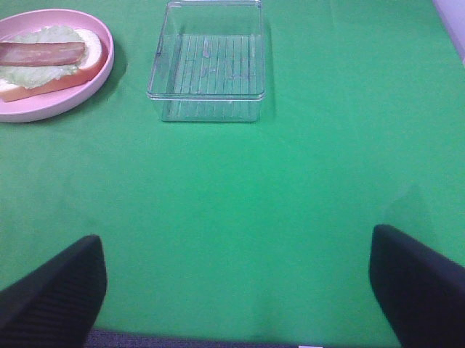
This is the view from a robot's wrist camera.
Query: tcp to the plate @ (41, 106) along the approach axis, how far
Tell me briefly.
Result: The remaining forward travel before the fingers are even with the plate @ (41, 106) is 32.2cm.
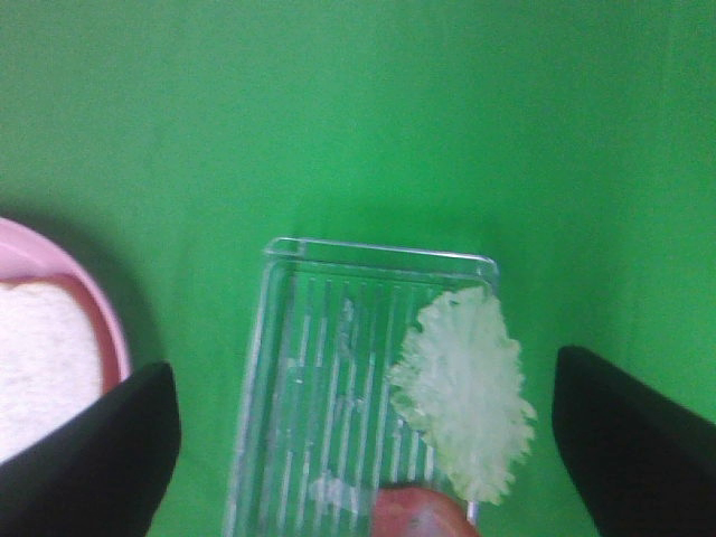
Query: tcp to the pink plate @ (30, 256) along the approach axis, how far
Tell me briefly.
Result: The remaining forward travel before the fingers are even with the pink plate @ (30, 256) is 20.4cm.
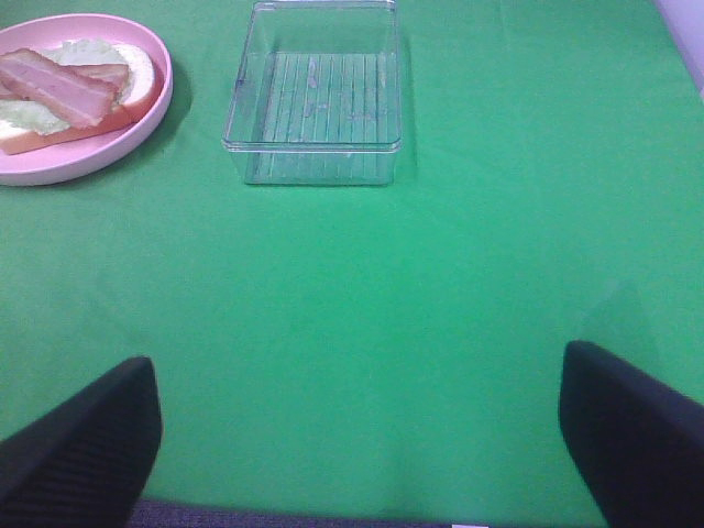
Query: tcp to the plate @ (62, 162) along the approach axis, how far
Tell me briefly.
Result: The remaining forward travel before the fingers are even with the plate @ (62, 162) is 32.4cm.
